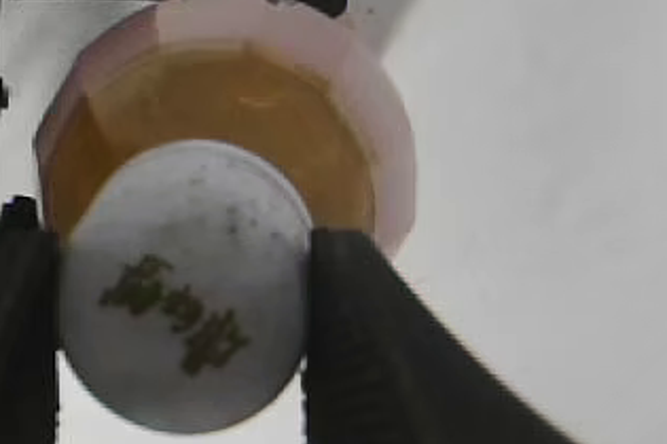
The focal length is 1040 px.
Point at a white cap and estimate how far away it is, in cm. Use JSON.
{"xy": [189, 248], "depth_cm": 10.6}
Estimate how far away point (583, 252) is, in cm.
32.6
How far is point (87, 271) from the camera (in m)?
0.109
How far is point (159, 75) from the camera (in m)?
0.147
